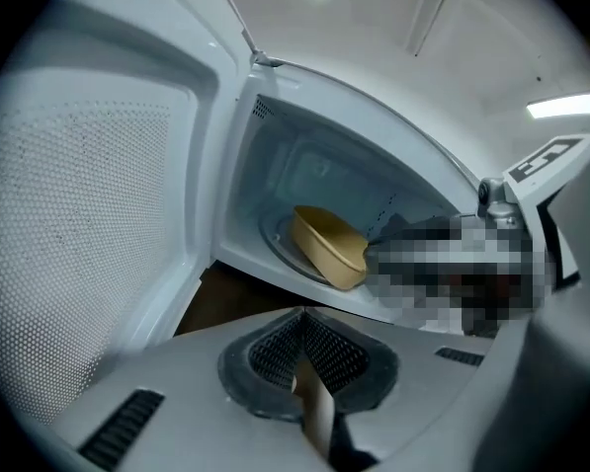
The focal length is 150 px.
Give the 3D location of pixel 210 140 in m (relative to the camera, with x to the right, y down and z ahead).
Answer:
(-0.065, -0.072, 0.094)

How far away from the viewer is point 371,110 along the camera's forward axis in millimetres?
88

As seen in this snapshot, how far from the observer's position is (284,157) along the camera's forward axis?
337 millimetres

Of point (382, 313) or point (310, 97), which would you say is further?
point (382, 313)

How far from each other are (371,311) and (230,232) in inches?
9.54

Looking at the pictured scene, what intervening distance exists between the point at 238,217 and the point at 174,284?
146 mm

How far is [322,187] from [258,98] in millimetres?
299

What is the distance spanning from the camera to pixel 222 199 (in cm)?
15.1

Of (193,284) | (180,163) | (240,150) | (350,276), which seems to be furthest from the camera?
(350,276)

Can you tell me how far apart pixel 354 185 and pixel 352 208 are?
6.5cm

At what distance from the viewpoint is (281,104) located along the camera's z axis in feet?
0.34

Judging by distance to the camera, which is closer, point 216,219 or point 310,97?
point 310,97

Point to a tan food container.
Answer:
(331, 246)

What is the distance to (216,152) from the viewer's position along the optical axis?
11.0 cm

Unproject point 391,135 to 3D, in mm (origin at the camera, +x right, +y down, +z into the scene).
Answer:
(79, -82, 94)

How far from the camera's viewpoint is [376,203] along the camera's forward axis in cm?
36.8

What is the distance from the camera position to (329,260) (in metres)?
0.19

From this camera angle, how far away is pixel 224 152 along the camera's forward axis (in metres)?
0.12
